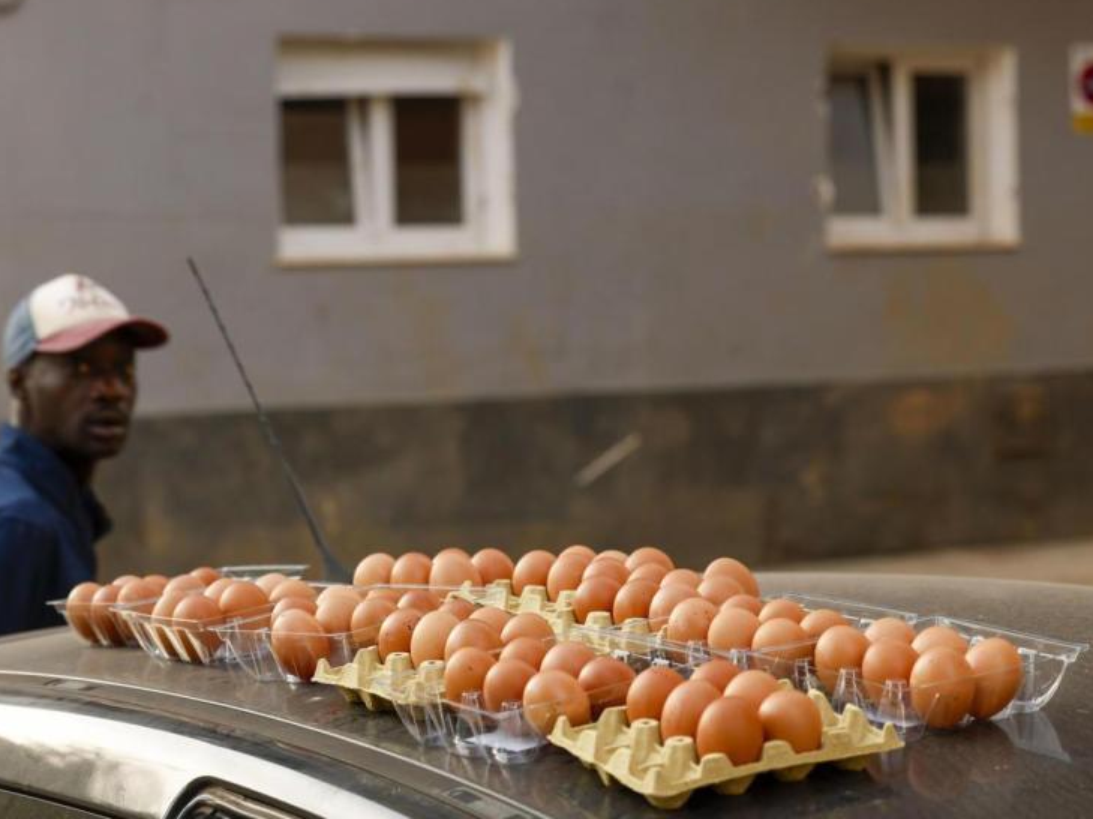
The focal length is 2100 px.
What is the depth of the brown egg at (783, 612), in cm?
237.5
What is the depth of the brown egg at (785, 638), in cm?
227.9
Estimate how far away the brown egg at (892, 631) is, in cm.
227.0
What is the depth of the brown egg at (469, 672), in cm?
216.8
